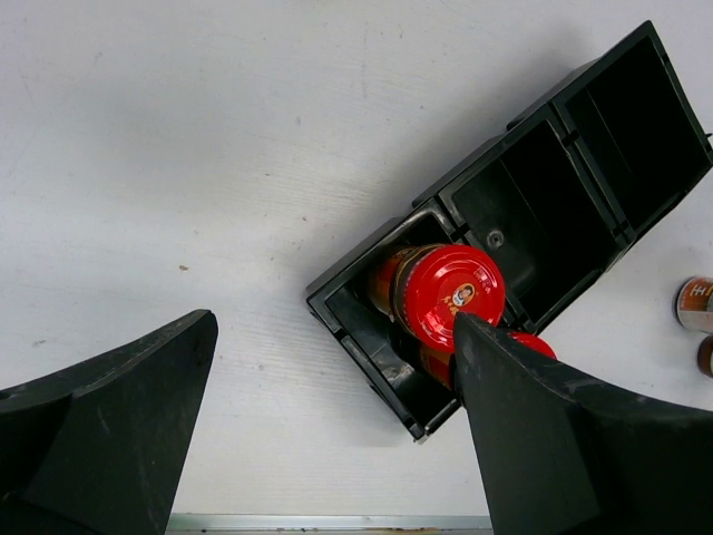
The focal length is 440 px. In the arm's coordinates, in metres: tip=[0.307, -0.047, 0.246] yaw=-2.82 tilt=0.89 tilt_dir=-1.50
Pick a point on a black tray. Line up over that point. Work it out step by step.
Black tray: pixel (624, 67)
Where the gripper would land: (263, 281)
Gap right in the picture ≈ 0.312 m
Gap up in the picture ≈ 0.192 m
Picture right, in the arm's axes = (cos(yaw), sin(yaw)) = (cos(-2.82), sin(-2.82)) = (-0.949, -0.316)
Picture up, in the arm's axes = (-sin(yaw), cos(yaw)) = (0.316, -0.949)
Move = gap right * picture right + gap up * picture up = 0.312 * (-0.949, -0.316) + 0.192 * (0.316, -0.949) = (-0.235, -0.281) m
Goal = tip + move = (0.307, -0.047) + (-0.235, -0.281) = (0.072, -0.328) m
Distance to move = sqrt((-0.235)^2 + (-0.281)^2) = 0.366 m
Lined up before the move (within 0.02 m)? 0.366 >= 0.02, so no
